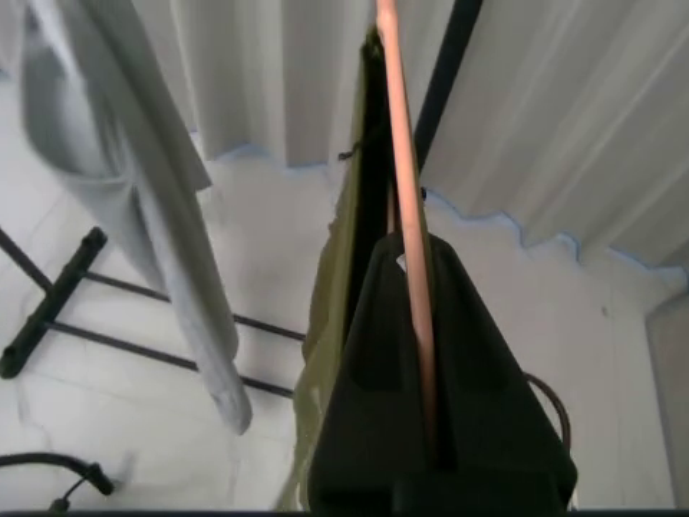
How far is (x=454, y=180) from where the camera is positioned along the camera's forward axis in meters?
1.368

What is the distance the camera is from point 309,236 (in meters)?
1.379

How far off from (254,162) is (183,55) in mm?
391

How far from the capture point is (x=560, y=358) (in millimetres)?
1304

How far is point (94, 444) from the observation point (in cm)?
104.2

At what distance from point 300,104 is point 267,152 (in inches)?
10.95

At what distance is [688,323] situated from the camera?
127.3 cm

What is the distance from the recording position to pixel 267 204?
142.2 cm

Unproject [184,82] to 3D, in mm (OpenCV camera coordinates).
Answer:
(-455, -505, 1348)

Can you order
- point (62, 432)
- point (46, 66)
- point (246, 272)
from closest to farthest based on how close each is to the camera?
point (46, 66) < point (62, 432) < point (246, 272)

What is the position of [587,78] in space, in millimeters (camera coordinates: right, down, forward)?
(529, -392, 968)

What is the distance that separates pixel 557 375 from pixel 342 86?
98.4cm

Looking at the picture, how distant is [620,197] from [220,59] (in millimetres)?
1116

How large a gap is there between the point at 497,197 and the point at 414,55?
0.531 meters

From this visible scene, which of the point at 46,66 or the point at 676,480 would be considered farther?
the point at 676,480

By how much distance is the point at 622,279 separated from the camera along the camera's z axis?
58.09 inches

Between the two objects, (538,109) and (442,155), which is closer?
(538,109)

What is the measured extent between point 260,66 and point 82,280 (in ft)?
2.367

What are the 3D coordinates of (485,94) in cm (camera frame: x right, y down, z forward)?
(33.7, -39.2, 107.8)

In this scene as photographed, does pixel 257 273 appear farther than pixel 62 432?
Yes

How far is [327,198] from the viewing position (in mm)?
1457

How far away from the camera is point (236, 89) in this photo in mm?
1304

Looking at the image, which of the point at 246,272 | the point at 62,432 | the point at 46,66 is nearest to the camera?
the point at 46,66
